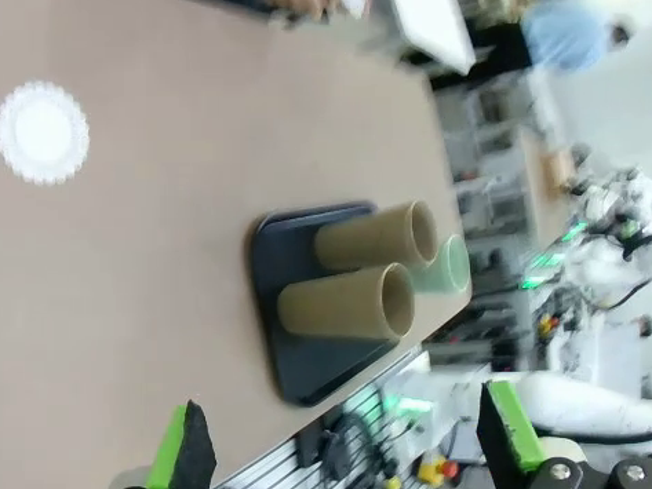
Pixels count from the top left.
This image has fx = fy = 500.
Operator: i need the depth for the tray @ (x=314, y=368)
Use cm. A rough figure will do. Answer in a sentence.
Robot: Seen from the camera, the tray @ (x=314, y=368) lies at a depth of 68 centimetres.
Operator: Estimate depth: the coaster @ (x=42, y=132). Use cm. A rough figure will do. Answer in a sentence.
Robot: The range from the camera to the coaster @ (x=42, y=132) is 41 centimetres.
Operator: Depth comparison between the spot at (x=469, y=154) and the spot at (x=295, y=350): which is farther? Answer in a sentence.
Robot: Of the spot at (x=469, y=154) and the spot at (x=295, y=350), the one sitting further away is the spot at (x=469, y=154).
Operator: How far does the spot at (x=565, y=418) lie from the point of view of this shot in cm? A rough figure will do. Answer in a sentence.
Robot: Along the camera's viewing axis, the spot at (x=565, y=418) is 88 centimetres out.
Operator: Give me the depth of the spot at (x=321, y=157). Use cm. A rough figure will do. Answer in a sentence.
Robot: Seen from the camera, the spot at (x=321, y=157) lies at a depth of 77 centimetres.
Operator: How far are the coaster @ (x=42, y=132) and the tray @ (x=314, y=368) from each other in cm? A rough figure will do. Answer in a sentence.
Robot: The coaster @ (x=42, y=132) and the tray @ (x=314, y=368) are 46 centimetres apart.
Operator: Could you estimate how far the spot at (x=54, y=285) is from the camera in cm? A rough figure will do. Answer in a sentence.
Robot: The camera is separated from the spot at (x=54, y=285) by 40 centimetres.
